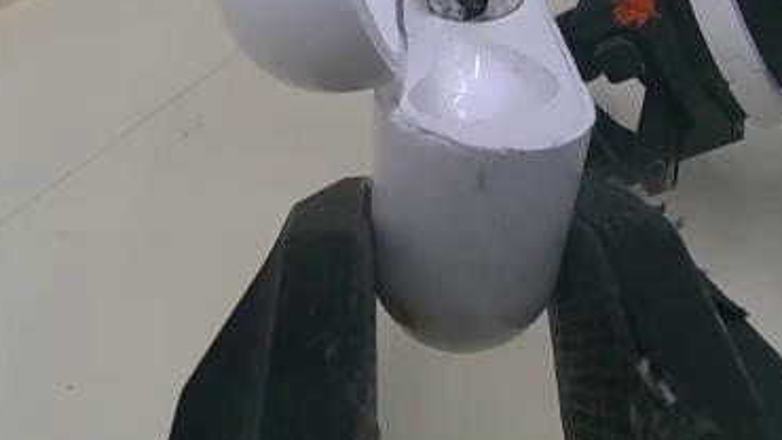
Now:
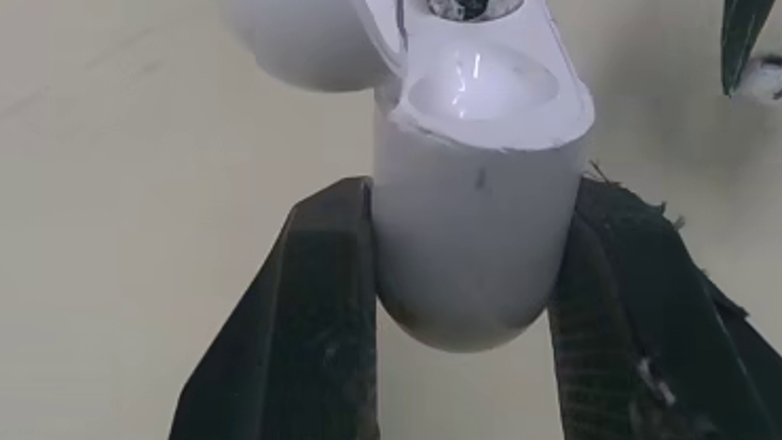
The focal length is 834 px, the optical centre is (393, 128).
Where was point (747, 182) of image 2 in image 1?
[773, 212]
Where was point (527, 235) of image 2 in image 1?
on the gripper
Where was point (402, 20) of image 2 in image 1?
moved
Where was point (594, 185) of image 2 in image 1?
on the gripper
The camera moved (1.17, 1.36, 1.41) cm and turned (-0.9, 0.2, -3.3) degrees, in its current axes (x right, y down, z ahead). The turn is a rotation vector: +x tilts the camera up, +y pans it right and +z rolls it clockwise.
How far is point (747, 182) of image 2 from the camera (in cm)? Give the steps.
Same point in image 1: (773, 212)
Lens distortion: small
Without the rotation = (773, 212) rotated by (0.9, -0.2, 3.3) degrees = (764, 220)
Parallax in y = 220 − 182 = 38 px
Pixels from centre = 220 − 128 = 92 px
Depth = (focal length × move down − pixels from centre × move ahead) ÷ parallax = (834 × 1.36 − 92 × 1.41) ÷ 38 = (1134.24 − 129.72) ÷ 38 = 1004.52 ÷ 38 = 26.4 cm
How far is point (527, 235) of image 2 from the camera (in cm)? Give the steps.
Same point in image 1: it moves with the camera, so can't triangulate
Depth by eye ≈ 7.7 cm
